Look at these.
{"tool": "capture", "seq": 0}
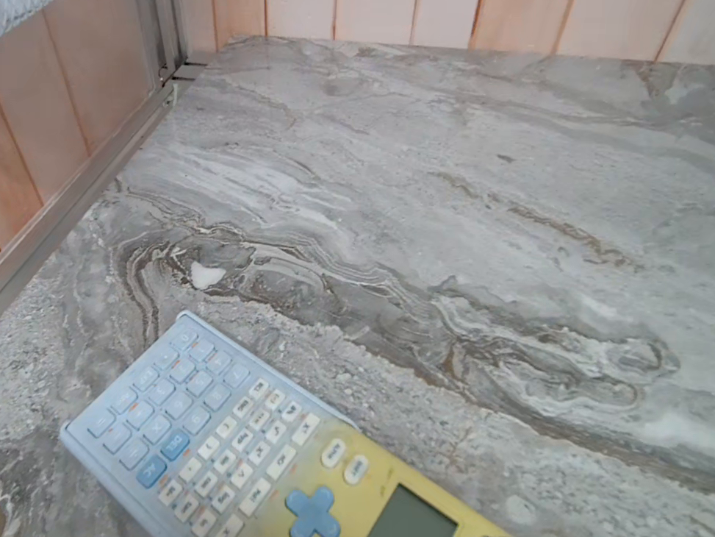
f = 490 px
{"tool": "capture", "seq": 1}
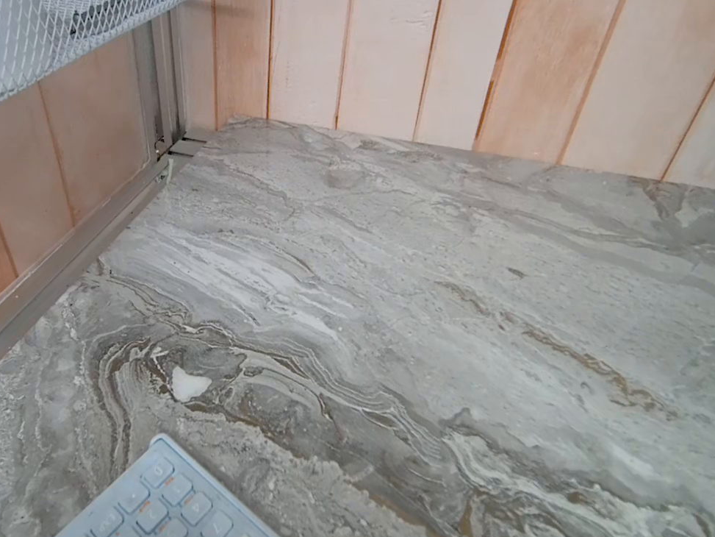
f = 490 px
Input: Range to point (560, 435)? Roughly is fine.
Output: 10 inches
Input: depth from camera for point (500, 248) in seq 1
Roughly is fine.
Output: 14 inches
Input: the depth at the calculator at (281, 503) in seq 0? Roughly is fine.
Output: 7 inches
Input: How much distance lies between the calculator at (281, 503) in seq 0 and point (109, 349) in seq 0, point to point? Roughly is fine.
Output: 5 inches
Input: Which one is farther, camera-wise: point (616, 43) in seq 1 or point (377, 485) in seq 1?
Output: Point (616, 43) in seq 1
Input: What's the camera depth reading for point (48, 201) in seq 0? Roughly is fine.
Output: 15 inches
